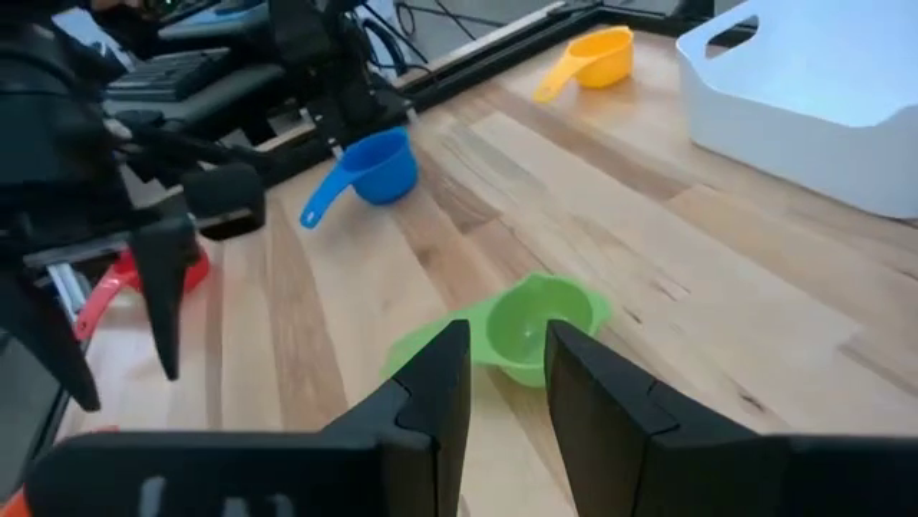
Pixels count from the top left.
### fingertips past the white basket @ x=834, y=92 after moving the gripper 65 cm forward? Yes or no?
yes

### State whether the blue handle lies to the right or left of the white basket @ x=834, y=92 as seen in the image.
left

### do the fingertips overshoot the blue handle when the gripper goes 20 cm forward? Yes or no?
no

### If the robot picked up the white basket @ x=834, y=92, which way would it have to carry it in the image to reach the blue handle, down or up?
down

